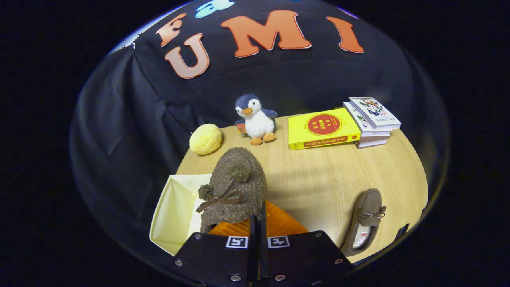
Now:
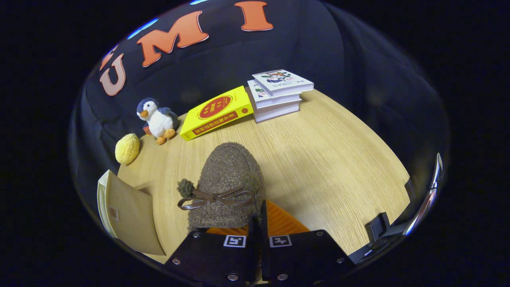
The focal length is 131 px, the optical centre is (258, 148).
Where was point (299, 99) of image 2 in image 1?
[388, 134]
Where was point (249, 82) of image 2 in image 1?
[346, 104]
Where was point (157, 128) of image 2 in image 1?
[259, 129]
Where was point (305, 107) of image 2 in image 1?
[389, 141]
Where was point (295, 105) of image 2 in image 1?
[385, 139]
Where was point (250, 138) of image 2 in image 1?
[353, 161]
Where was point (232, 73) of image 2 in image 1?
[327, 89]
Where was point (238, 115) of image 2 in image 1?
[347, 139]
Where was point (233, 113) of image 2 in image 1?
[345, 137]
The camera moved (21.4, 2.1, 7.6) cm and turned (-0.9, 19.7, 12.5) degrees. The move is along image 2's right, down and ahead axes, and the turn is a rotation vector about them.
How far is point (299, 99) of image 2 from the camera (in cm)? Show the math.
In image 1: (388, 134)
Lens distortion: too large to triangulate
Depth ~ 37.6 cm
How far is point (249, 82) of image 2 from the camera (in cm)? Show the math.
In image 1: (346, 104)
Lens distortion: too large to triangulate
Depth ~ 52.9 cm
